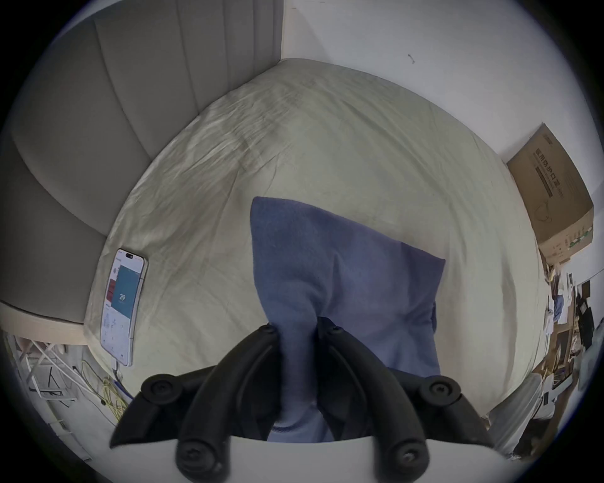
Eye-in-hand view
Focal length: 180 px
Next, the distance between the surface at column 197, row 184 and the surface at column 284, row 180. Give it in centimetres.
13.0
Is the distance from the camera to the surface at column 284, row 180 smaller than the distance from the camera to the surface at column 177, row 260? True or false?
False
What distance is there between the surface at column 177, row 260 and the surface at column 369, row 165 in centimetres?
31.7
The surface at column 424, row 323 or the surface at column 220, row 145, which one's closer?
surface at column 424, row 323
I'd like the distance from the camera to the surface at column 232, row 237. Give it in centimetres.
20.0
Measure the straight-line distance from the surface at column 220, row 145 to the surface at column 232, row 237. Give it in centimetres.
17.9
